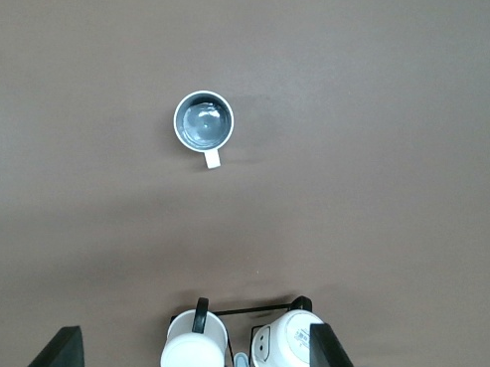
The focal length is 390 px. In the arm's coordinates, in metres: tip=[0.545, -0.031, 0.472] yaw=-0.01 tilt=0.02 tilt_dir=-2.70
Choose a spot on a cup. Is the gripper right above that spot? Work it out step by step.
Cup: pixel (192, 361)
Going straight down, the gripper lands at: (218, 192)
Offset right in the picture ≈ -0.034 m
Offset up in the picture ≈ -0.207 m
Picture right, in the arm's axes = (cos(yaw), sin(yaw)) = (cos(-0.01), sin(-0.01)) = (1.000, -0.010)
Picture up, in the arm's axes = (-sin(yaw), cos(yaw)) = (0.010, 1.000)
Move = offset right × picture right + offset up × picture up = -0.034 × (1.000, -0.010) + (-0.207) × (0.010, 1.000) = (-0.036, -0.207) m
New position = tip + move = (0.545, -0.031) + (-0.036, -0.207) = (0.509, -0.238) m
Length of the move = √((-0.036)² + (-0.207)²) = 0.210 m
Lined up (within 0.02 m)? 0.210 ≥ 0.02, so no
